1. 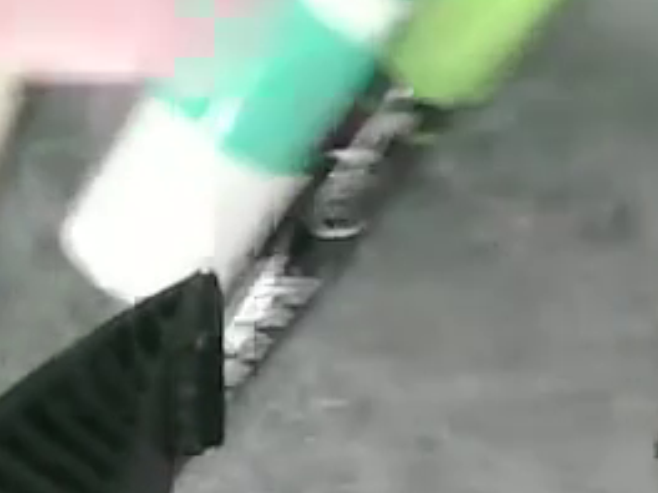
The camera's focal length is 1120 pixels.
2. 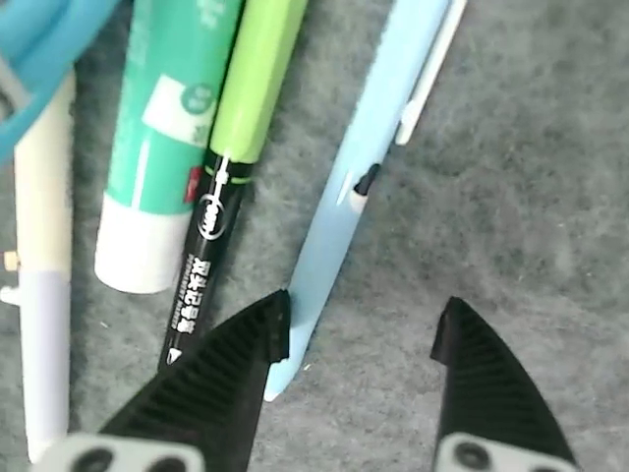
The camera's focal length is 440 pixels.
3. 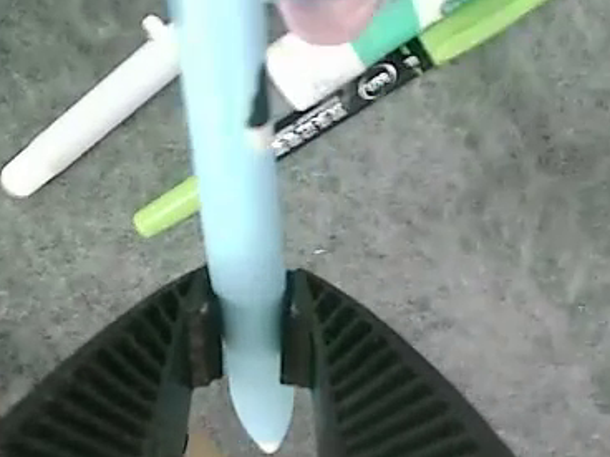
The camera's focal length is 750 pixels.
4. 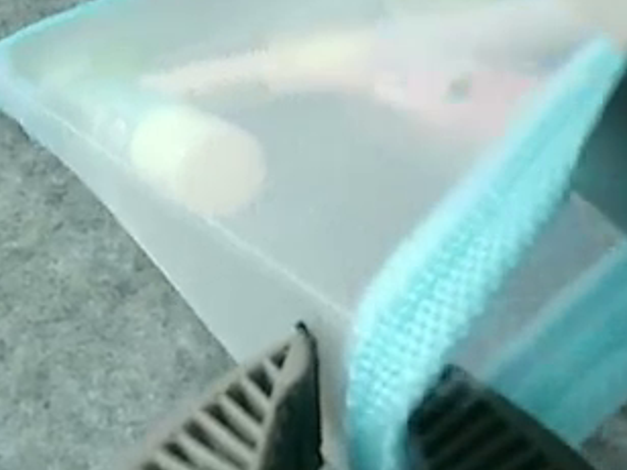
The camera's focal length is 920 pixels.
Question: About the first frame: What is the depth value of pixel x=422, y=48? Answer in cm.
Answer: It's 12.3 cm away.

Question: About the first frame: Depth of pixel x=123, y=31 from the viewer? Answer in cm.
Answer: The depth is 12.9 cm.

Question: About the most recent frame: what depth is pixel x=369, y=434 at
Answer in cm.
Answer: I'd estimate 11.0 cm.

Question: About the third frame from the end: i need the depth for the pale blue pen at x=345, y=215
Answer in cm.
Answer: About 11.2 cm from the camera.

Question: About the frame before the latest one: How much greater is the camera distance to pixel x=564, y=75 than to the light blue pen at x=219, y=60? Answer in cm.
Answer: Something like 10.7 cm.

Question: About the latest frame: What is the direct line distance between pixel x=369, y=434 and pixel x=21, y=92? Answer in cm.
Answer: About 17.2 cm, straight-line.

